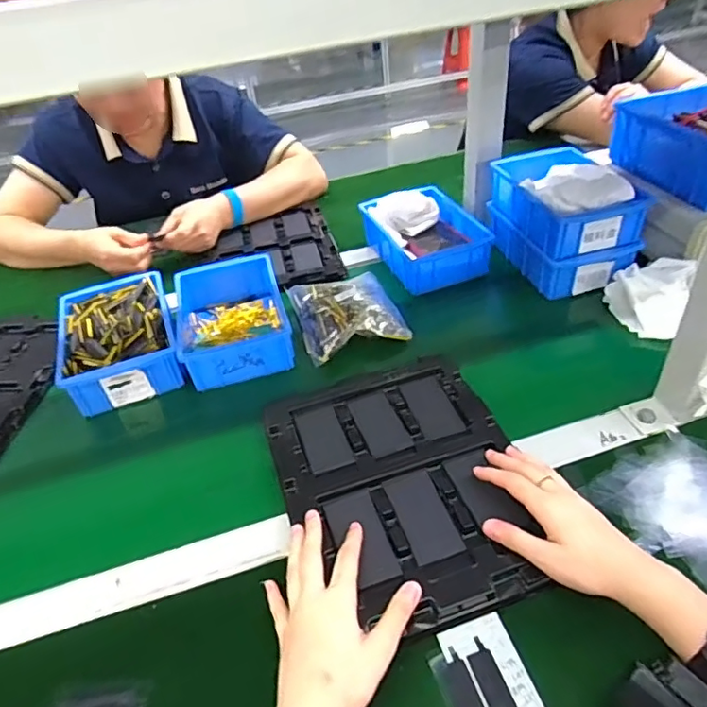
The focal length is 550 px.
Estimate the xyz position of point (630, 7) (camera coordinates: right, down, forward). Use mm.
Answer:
(560, -699, 1110)

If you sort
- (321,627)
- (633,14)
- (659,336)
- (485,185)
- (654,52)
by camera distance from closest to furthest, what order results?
(321,627) < (659,336) < (485,185) < (633,14) < (654,52)

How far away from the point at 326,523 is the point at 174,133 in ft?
2.700

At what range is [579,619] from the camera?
1.376 ft

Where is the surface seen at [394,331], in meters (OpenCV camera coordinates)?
(0.052, -0.028, 0.695)

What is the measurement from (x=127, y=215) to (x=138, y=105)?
250mm

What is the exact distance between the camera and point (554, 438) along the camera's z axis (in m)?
0.630

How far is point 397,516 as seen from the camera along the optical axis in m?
0.488

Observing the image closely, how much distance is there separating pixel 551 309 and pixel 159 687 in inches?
26.76

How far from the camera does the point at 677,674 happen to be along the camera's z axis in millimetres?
359

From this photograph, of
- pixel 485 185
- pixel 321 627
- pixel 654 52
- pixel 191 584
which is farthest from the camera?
pixel 654 52

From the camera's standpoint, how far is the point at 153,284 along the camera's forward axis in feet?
2.541

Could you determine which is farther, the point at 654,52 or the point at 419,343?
the point at 654,52

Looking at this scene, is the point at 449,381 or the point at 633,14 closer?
the point at 449,381

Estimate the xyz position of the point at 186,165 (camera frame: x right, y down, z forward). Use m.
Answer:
(-0.317, -0.357, 1.046)

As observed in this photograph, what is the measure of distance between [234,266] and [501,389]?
48.2 centimetres

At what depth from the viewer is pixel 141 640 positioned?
57.1 centimetres

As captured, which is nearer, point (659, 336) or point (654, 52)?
point (659, 336)

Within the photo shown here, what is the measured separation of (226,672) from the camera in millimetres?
545

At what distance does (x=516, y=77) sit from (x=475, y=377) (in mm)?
623

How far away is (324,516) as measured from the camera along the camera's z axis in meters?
0.494

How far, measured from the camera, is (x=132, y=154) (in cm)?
100.8

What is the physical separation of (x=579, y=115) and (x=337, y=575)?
1.127 metres
